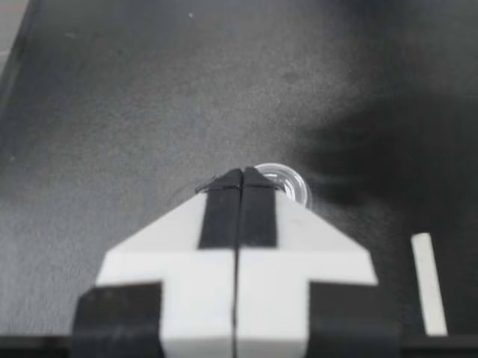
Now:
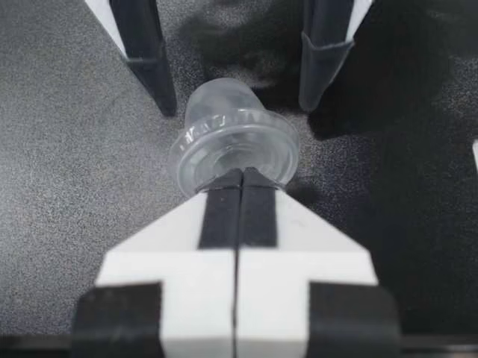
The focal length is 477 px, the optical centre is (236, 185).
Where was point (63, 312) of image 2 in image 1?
hidden
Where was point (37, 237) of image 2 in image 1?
hidden
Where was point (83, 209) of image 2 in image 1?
hidden
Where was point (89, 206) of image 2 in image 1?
hidden
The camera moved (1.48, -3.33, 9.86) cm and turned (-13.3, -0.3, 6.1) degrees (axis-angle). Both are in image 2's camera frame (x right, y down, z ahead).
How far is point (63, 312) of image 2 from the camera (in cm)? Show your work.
Same point in image 1: hidden, so can't triangulate
Depth by eye ≈ 19.4 cm
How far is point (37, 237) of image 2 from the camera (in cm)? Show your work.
Same point in image 1: hidden, so can't triangulate
Depth by eye ≈ 20.6 cm
